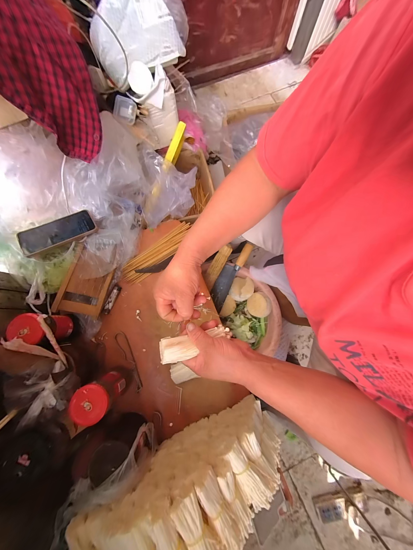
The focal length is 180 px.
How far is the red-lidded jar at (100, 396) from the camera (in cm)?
37.7
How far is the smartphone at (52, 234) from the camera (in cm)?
44.0
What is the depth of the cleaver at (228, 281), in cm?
62.7
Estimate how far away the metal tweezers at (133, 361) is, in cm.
45.4
